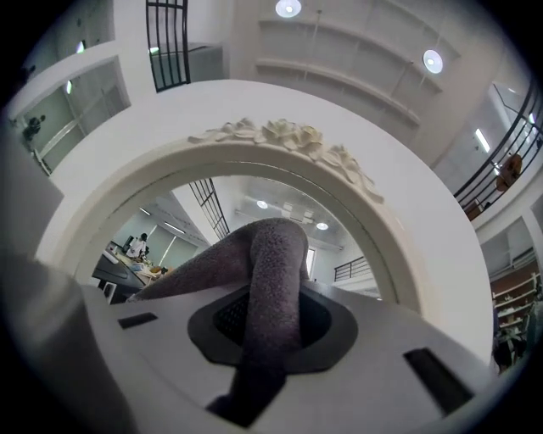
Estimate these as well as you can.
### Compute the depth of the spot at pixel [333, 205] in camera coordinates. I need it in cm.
19.0 cm

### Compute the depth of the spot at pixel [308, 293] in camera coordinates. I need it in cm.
7.3 cm

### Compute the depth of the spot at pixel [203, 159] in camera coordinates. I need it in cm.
18.1 cm

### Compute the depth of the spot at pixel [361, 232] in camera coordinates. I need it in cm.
16.1 cm

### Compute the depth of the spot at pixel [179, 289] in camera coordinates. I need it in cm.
9.9 cm

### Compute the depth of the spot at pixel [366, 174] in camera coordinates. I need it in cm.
16.2 cm

